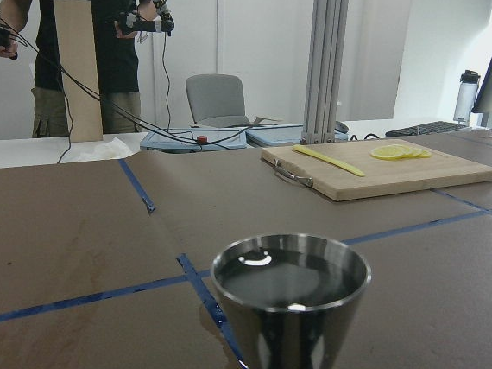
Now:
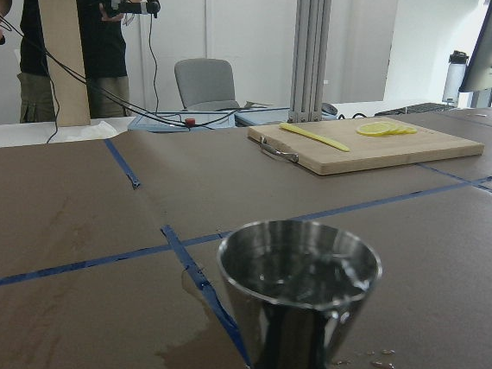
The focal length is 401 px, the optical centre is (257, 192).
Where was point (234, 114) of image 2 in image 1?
[245, 131]
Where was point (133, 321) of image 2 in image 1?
[151, 361]
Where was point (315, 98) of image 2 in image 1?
[328, 119]
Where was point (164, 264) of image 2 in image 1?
[181, 298]
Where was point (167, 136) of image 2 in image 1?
[180, 156]
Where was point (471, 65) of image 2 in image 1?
[484, 85]
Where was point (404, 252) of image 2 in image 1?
[425, 288]
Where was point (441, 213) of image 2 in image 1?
[460, 245]
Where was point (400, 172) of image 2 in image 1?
[417, 198]
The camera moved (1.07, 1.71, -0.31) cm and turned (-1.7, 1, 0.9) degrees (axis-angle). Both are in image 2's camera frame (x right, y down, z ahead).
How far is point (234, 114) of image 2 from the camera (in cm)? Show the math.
Same point in image 1: (245, 131)
Lens distortion: small
Without the rotation = (245, 131) rotated by (1.7, -1, -0.9) degrees = (237, 119)
Parallax in y = 119 - 114 = 5 px, too small to triangulate
Depth: about 130.8 cm
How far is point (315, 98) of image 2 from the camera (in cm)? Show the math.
Same point in image 1: (328, 119)
Lens distortion: small
Without the rotation = (328, 119) rotated by (1.7, -1, -0.9) degrees = (320, 106)
Parallax in y = 106 - 98 = 8 px, too small to triangulate
Depth: about 82.0 cm
